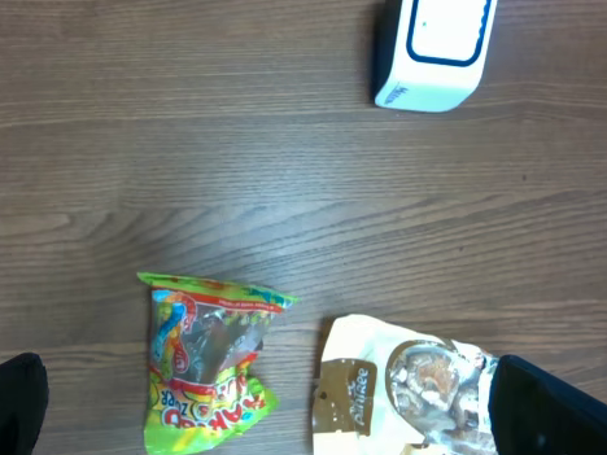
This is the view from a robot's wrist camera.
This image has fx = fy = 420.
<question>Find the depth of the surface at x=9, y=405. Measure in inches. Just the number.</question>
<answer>2.9</answer>
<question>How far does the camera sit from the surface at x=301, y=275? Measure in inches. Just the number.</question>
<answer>16.7</answer>
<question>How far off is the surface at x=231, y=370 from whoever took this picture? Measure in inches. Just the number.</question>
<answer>14.4</answer>
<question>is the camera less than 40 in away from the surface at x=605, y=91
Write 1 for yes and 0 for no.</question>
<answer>1</answer>
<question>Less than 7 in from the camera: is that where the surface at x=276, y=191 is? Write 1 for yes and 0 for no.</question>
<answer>0</answer>
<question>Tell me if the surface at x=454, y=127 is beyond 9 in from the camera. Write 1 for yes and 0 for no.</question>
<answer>1</answer>
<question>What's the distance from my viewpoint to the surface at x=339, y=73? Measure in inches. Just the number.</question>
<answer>17.6</answer>
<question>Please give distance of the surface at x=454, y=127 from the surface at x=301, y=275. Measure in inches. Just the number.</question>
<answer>9.1</answer>
